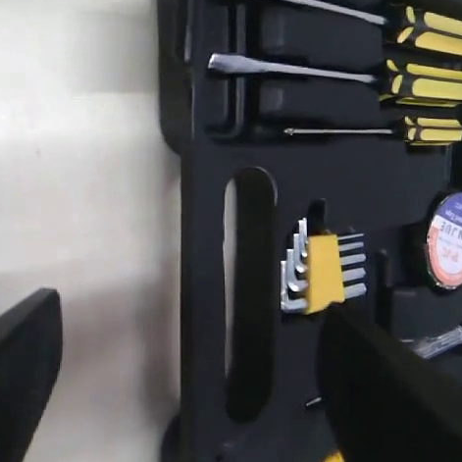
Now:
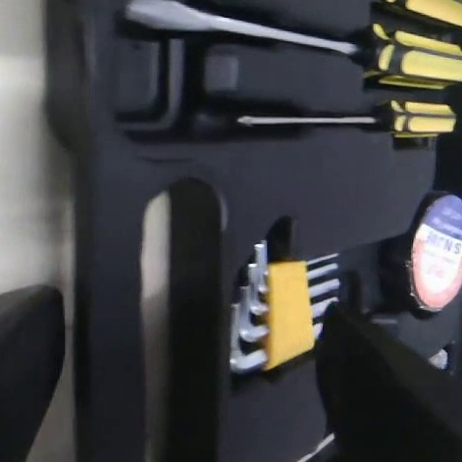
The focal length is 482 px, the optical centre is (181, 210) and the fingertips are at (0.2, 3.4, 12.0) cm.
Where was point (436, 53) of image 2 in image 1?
[442, 79]
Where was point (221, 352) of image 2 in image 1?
[274, 295]
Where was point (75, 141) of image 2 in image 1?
[178, 145]
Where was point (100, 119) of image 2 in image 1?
[198, 132]
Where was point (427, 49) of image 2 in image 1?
[433, 76]
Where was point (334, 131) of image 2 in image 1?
[356, 139]
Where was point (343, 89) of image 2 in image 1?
[363, 108]
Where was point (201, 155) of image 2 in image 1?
[259, 154]
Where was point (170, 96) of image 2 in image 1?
[236, 115]
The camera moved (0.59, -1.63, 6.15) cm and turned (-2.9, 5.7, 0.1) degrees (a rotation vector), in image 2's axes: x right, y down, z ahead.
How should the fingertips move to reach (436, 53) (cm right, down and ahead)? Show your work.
Same point in image 1: (442, 79)
Lens distortion: small
Without the rotation = (442, 79) rotated by (2.9, -5.7, -0.1) degrees = (386, 59)
Shift in x = 386 - 436 = -50 px
Pixels from centre = 386 - 181 = 205 px
Depth = (focal length * move right - pixels from centre * move ahead) / shift = (482 * 0.59 - 205 * 6.15) / (-50) = (284.38 - 1260.75) / (-50) = -976.37 / (-50) = 19.5 cm
Right of the camera = (x - centre x) * depth / focal length = (436 - 181) * 19.5 / 482 = 10.3 cm
Down from the camera = (y - centre y) * depth / focal length = (53 - 210) * 19.5 / 482 = -6.4 cm
From the fingertips = (right, down, depth) - fingertips = (10.3, -6.4, 19.5) - (0.2, 3.4, 12.0) = (10.1, -9.8, 7.5) cm
Would closing now pinch that exact spot? no
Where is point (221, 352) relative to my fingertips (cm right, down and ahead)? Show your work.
Same point in image 1: (274, 295)
Lens distortion: small
Without the rotation = (274, 295) rotated by (2.9, -5.7, -0.1) degrees = (225, 269)
Shift in y = 269 - 352 = -83 px
Pixels from centre = 269 - 210 = 59 px
Depth = (focal length * move down - pixels from centre * move ahead) / shift = (482 * (-1.63) - 59 * 6.15) / (-83) = (-785.66 - 362.85) / (-83) = -1148.51 / (-83) = 13.8 cm
Right of the camera = (x - centre x) * depth / focal length = (221 - 181) * 13.8 / 482 = 1.1 cm
Down from the camera = (y - centre y) * depth / focal length = (352 - 210) * 13.8 / 482 = 4.1 cm
From the fingertips = (right, down, depth) - fingertips = (1.1, 4.1, 13.8) - (0.2, 3.4, 12.0) = (0.9, 0.7, 1.8) cm
Would closing now pinch that exact spot? no
